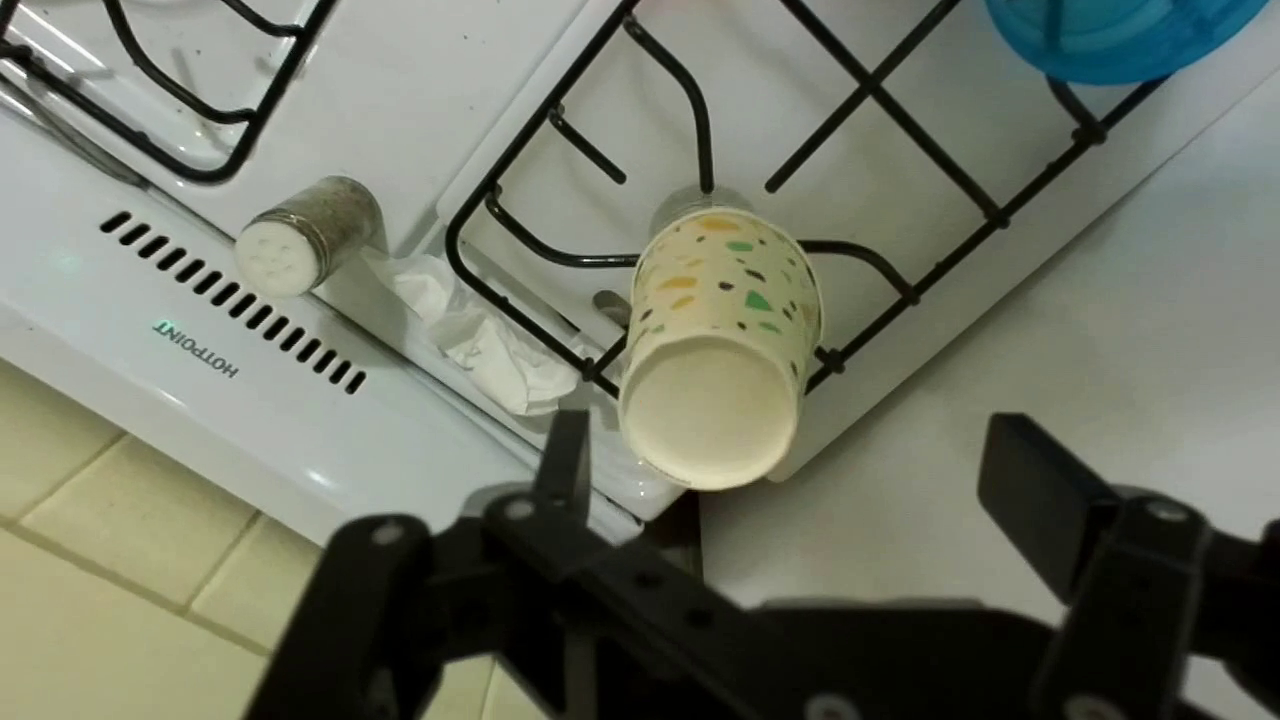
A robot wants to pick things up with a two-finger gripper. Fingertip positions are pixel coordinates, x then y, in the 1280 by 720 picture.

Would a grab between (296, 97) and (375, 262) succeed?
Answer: No

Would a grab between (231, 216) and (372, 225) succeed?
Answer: Yes

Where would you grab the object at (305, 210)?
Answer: [[262, 187], [345, 290]]

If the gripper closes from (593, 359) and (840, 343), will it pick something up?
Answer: Yes

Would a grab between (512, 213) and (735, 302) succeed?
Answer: No

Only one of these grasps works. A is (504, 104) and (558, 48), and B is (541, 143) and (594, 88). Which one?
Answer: B

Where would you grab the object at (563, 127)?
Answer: [[576, 157], [608, 118]]

